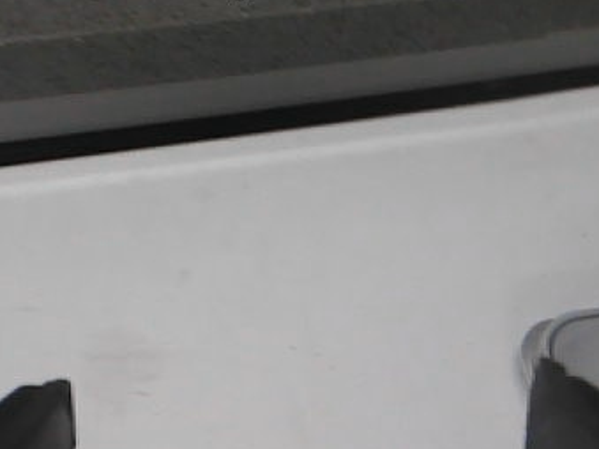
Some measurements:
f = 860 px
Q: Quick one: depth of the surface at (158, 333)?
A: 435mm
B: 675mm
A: A
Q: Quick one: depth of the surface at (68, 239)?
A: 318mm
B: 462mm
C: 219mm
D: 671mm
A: B
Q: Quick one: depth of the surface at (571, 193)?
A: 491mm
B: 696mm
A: A
